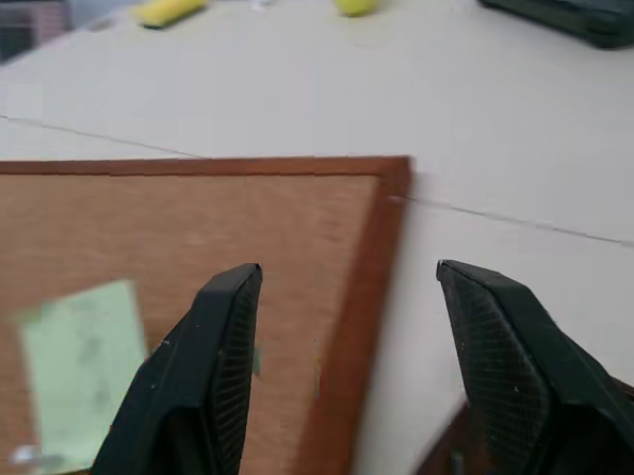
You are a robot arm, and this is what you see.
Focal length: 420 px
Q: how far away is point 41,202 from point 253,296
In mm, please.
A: 292
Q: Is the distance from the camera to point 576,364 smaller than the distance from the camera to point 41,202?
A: Yes.
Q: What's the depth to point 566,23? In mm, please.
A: 340
